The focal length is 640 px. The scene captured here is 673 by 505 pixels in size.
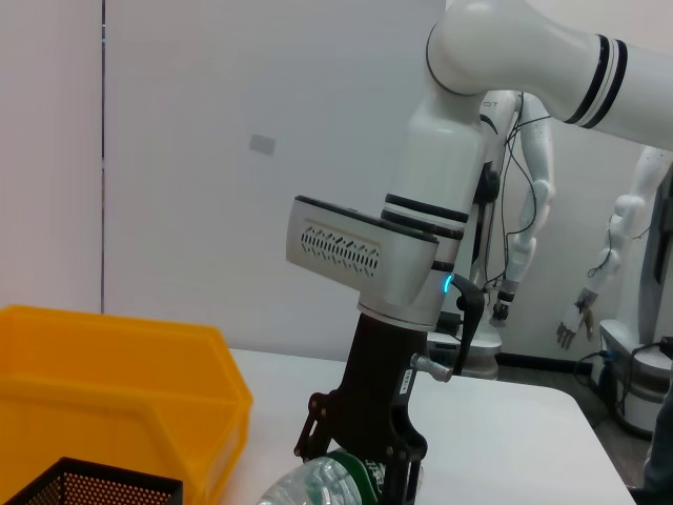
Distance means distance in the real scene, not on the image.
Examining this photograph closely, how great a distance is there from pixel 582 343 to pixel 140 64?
2581mm

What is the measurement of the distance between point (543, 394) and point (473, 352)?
166.5 centimetres

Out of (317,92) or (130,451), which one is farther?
(317,92)

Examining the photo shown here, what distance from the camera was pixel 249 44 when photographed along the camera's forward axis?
0.751 metres

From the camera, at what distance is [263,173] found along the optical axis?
784 mm

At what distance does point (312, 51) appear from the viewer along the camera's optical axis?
2.447 ft

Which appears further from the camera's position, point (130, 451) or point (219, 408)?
point (219, 408)

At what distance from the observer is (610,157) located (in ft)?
8.718

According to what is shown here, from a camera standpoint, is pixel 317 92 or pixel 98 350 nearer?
pixel 98 350

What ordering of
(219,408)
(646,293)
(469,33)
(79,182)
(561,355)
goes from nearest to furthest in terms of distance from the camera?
1. (469,33)
2. (219,408)
3. (79,182)
4. (646,293)
5. (561,355)

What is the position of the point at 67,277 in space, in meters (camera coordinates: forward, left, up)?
(0.759, 0.307, -0.026)

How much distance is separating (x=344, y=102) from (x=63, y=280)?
387mm

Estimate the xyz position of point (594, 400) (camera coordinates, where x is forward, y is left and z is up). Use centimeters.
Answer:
(270.2, -110.8, -60.7)

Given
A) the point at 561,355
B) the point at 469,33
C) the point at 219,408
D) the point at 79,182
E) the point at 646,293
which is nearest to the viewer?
the point at 469,33

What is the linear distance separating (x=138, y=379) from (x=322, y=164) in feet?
1.154

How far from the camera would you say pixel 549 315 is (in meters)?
2.864

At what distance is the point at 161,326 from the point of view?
1.748 feet

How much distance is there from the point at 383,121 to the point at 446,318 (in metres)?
1.866

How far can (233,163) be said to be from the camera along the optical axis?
30.88 inches

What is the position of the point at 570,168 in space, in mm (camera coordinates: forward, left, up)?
(2684, -1003, 360)

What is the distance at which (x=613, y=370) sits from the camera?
2608 millimetres

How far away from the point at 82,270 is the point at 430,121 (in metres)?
0.526

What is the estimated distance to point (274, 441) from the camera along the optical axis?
600mm
